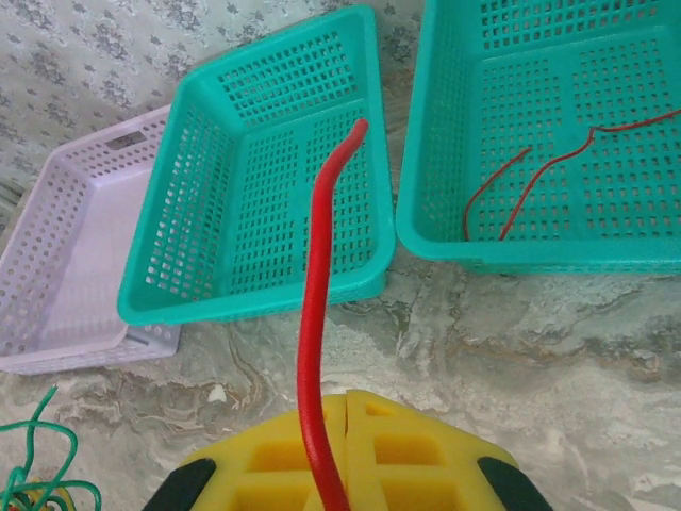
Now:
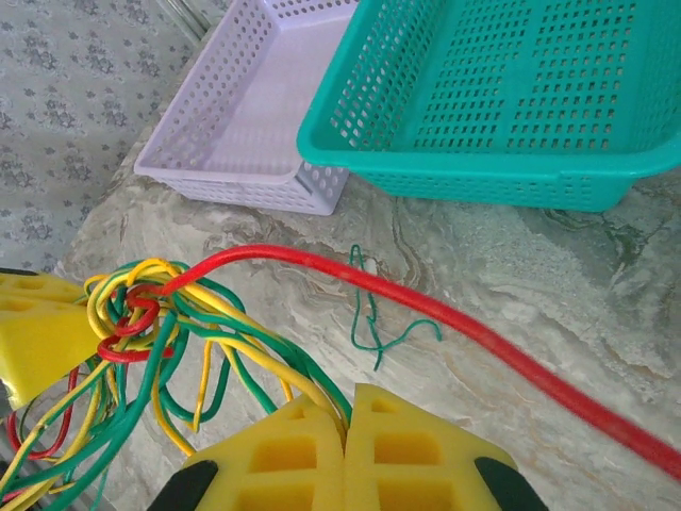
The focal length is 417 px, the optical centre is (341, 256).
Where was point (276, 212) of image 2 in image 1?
[123, 364]
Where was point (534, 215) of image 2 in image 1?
[335, 310]
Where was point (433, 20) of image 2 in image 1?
[225, 165]
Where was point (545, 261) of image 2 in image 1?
[350, 346]
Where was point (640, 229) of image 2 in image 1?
[405, 302]
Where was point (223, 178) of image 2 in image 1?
[56, 354]
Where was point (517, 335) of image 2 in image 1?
hidden
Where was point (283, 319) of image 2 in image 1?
[150, 470]
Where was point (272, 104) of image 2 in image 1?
[101, 259]
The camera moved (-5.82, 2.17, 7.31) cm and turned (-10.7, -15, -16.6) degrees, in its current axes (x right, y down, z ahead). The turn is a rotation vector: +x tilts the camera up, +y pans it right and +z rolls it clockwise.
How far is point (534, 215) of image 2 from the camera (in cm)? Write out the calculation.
Same point in image 1: (335, 310)
Lens distortion: small
Corrected for the turn = (335, 310) rotated by (10.7, 15, 16.6) degrees = (440, 245)
Parallax in x = 440 - 534 = -94 px
Pixels from centre = 440 - 341 = 99 px
Depth = (focal length × move right - pixels from centre × move ahead) / parallax = (417 × (-5.82) - 99 × 7.31) / (-94) = (-2426.94 - 723.69) / (-94) = -3150.63 / (-94) = 33.5 cm
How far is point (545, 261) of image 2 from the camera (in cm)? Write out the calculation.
Same point in image 1: (350, 346)
Lens distortion: small
Corrected for the turn = (350, 346) rotated by (10.7, 15, 16.6) degrees = (444, 284)
Parallax in x = 444 - 545 = -101 px
Pixels from centre = 444 - 341 = 103 px
Depth = (focal length × move right - pixels from centre × move ahead) / parallax = (417 × (-5.82) - 103 × 7.31) / (-101) = (-2426.94 - 752.93) / (-101) = -3179.87 / (-101) = 31.5 cm
